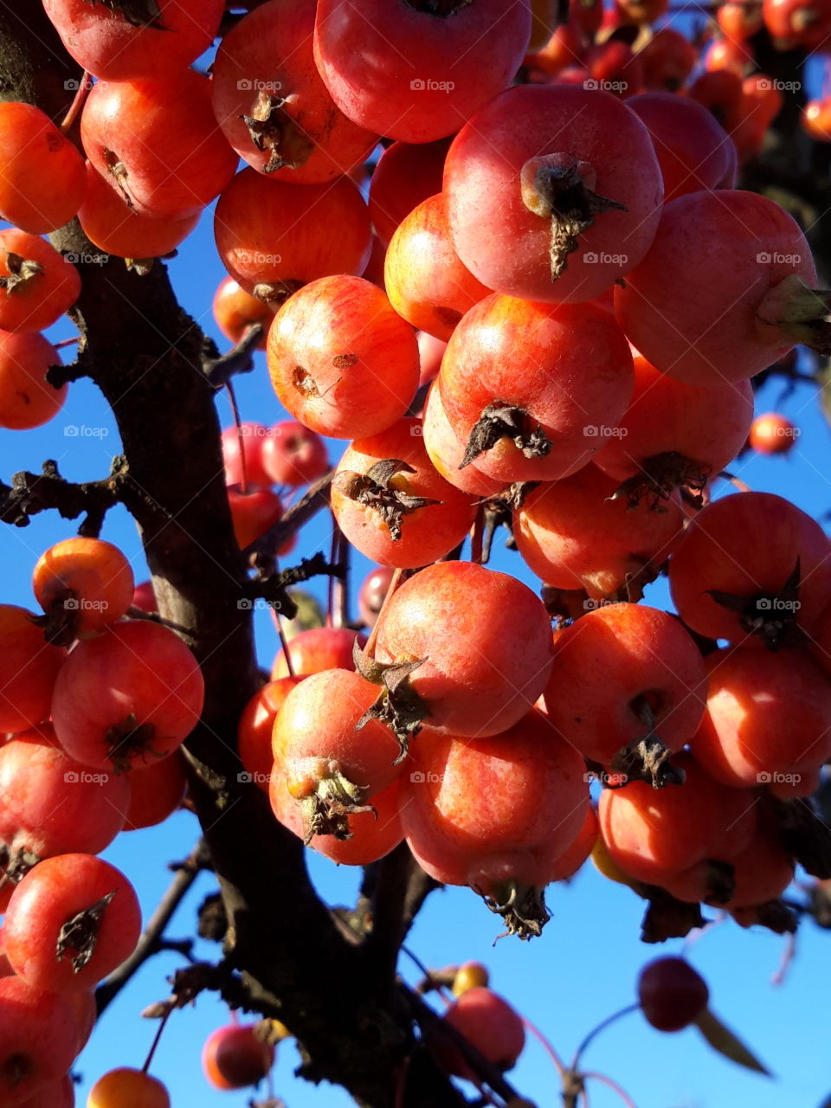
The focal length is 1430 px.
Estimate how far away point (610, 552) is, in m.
0.220
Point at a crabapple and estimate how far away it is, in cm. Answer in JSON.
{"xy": [495, 814], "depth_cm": 21.0}
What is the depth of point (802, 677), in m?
0.233
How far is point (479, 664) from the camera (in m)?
0.206
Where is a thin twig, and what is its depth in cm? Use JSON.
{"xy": [153, 928], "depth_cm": 33.8}
